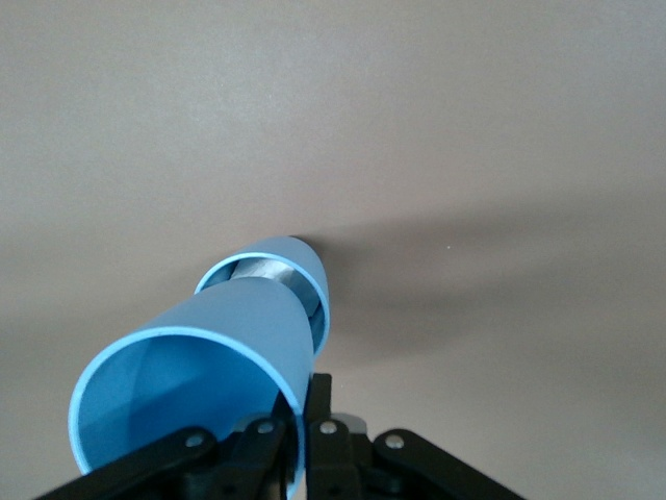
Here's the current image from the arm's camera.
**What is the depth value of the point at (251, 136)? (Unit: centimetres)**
30.6 centimetres or so.

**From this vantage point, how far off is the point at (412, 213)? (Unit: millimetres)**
Roughly 315 millimetres from the viewpoint.

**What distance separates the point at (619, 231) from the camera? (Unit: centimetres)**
31.3 centimetres.

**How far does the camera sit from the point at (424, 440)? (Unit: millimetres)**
Estimated at 112 millimetres.

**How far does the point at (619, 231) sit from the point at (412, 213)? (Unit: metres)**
Somewhere around 0.163 metres.

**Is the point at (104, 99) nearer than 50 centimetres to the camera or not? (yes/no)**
Yes.

